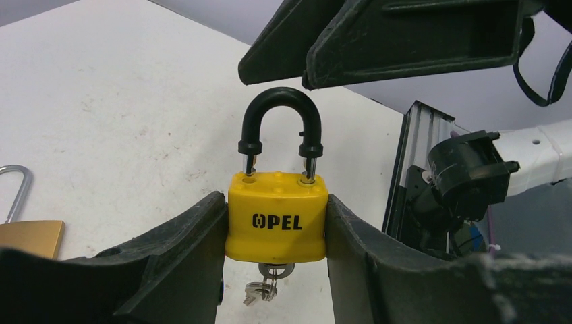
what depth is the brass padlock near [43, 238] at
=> The estimated depth of the brass padlock near [43, 238] from the camera is 28.8 cm.
